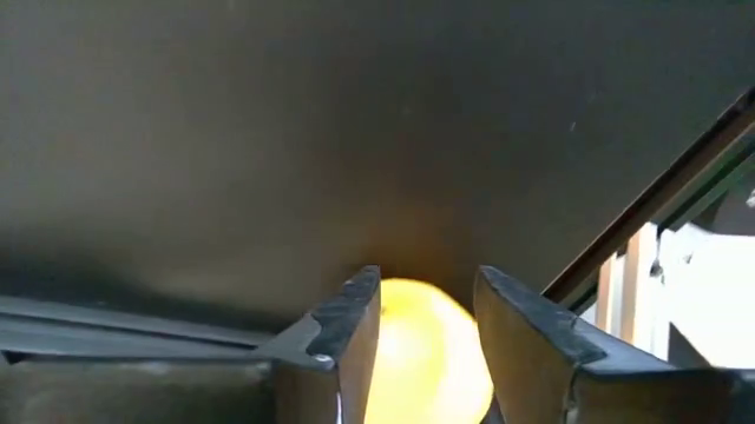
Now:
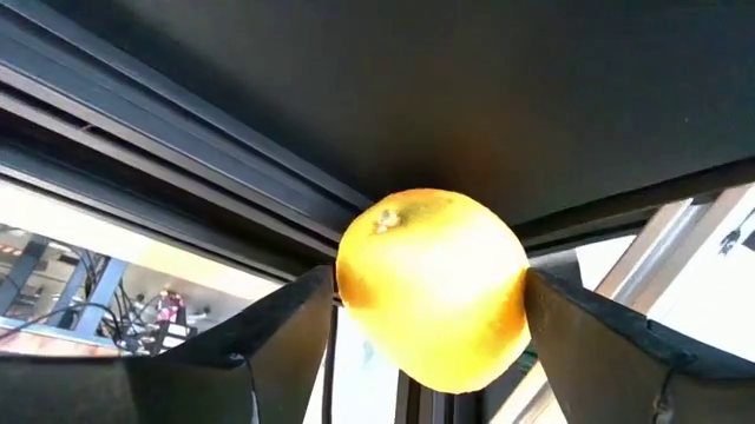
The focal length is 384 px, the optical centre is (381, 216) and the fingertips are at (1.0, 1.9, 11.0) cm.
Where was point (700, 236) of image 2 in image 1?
[633, 271]
